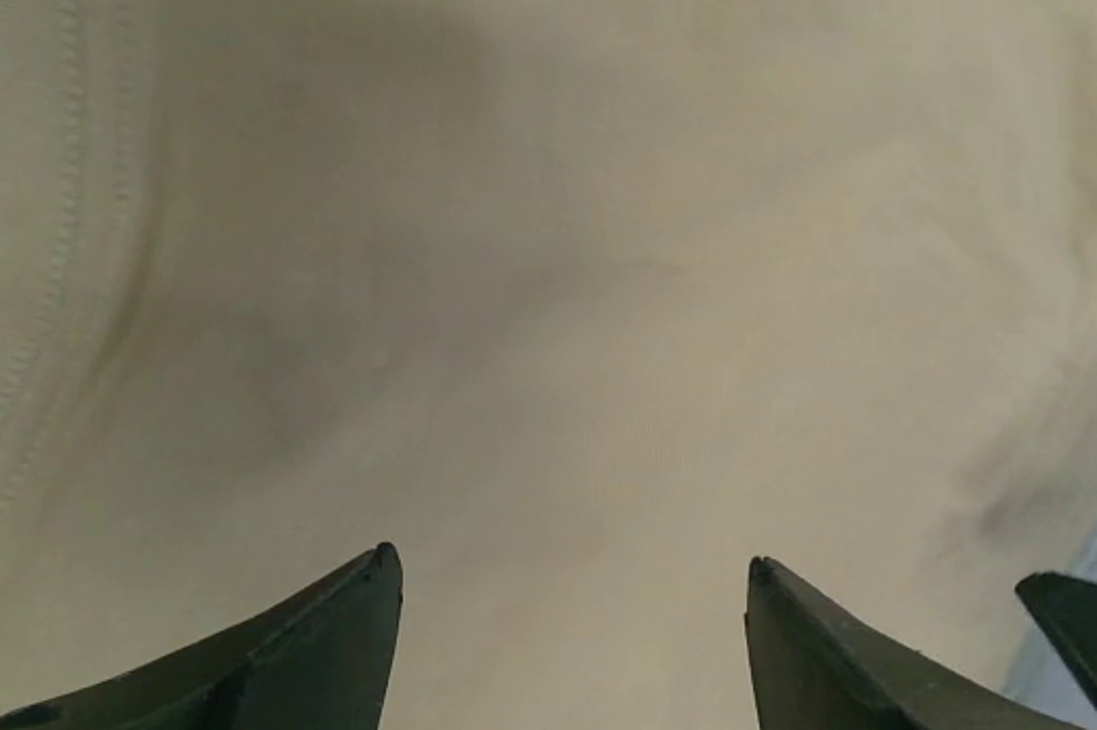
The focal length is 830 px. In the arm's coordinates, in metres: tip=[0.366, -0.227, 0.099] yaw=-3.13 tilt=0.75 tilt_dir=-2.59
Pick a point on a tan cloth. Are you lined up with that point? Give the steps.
Tan cloth: at (587, 283)
Where the gripper would land, going straight down: (373, 408)
Offset right in the picture ≈ 0.065 m
Offset up in the picture ≈ 0.020 m
Picture right, in the arm's axes = (cos(yaw), sin(yaw)) = (cos(-3.13), sin(-3.13)) = (-1.000, -0.012)
Picture up, in the arm's axes = (-sin(yaw), cos(yaw)) = (0.012, -1.000)
Move = offset right × picture right + offset up × picture up = 0.065 × (-1.000, -0.012) + 0.020 × (0.012, -1.000) = (-0.065, -0.021) m
Goal = tip + move = (0.366, -0.227) + (-0.065, -0.021) = (0.301, -0.248) m
Distance to move = √((-0.065)² + (-0.021)²) = 0.068 m
Lined up (within 0.02 m)? 0.068 ≥ 0.02, so no
